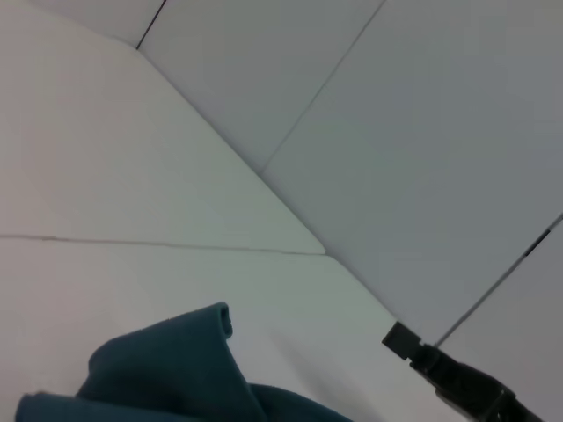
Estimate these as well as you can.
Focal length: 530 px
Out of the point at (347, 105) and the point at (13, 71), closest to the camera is the point at (13, 71).
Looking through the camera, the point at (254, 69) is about 91.8 centimeters away.
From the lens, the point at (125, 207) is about 51.1 centimeters away.
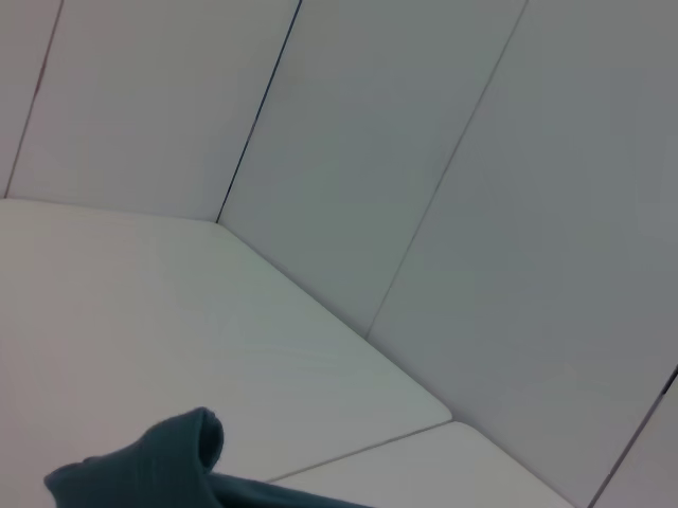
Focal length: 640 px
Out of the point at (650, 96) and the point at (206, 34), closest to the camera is the point at (650, 96).
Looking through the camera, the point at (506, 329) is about 87.8 centimeters away.
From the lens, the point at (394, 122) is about 100.0 centimeters away.
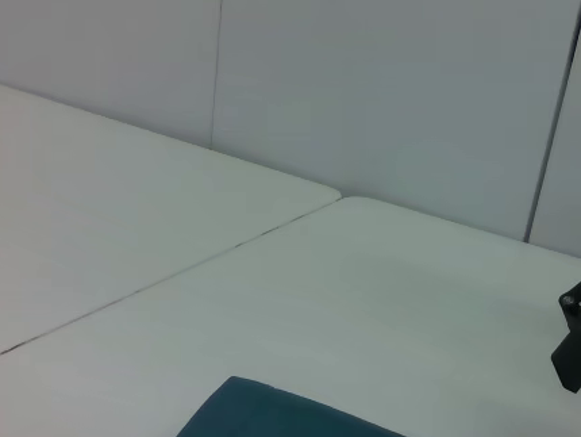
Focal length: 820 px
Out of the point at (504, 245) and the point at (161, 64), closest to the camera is the point at (504, 245).
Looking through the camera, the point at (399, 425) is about 47.6 centimeters away.
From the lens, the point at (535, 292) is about 69.9 centimeters away.
